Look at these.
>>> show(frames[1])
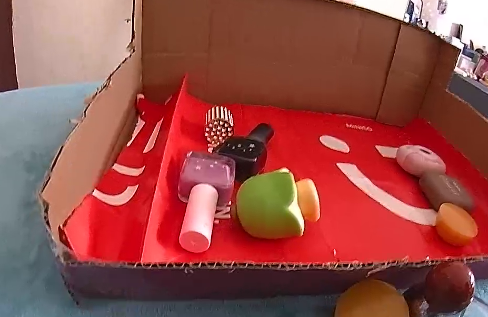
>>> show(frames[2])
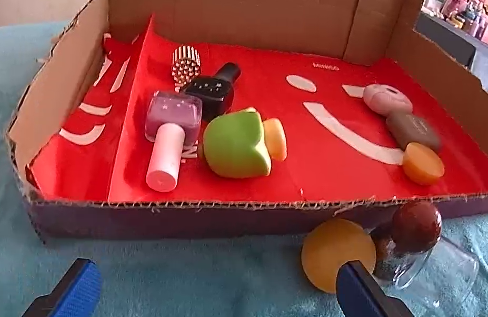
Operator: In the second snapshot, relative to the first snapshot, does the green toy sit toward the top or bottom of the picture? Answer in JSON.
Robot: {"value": "top"}
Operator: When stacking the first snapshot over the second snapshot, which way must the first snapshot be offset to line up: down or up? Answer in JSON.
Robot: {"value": "up"}
